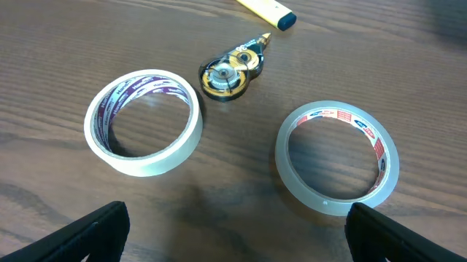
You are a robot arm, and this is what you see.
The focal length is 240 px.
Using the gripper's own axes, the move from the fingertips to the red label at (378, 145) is 5 in to the right, 1 in down and 4 in forward.
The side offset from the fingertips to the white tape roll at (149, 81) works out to 3 in to the left.
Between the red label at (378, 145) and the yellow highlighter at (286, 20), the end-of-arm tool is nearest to the red label.
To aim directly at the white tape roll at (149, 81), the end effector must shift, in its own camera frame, up.
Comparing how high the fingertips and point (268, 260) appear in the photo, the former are higher.
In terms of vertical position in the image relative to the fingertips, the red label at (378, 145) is further up.
